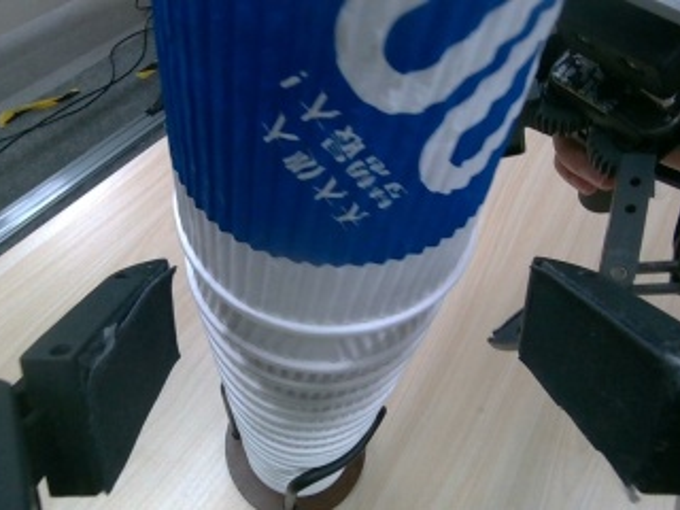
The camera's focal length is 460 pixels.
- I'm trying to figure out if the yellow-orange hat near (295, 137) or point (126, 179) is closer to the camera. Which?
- not in frame
- Distance between point (659, 130) and point (62, 400) please
- 0.198 m
- Tell me the distance from the viewpoint to the rims near (321, 330).
- 0.106 m
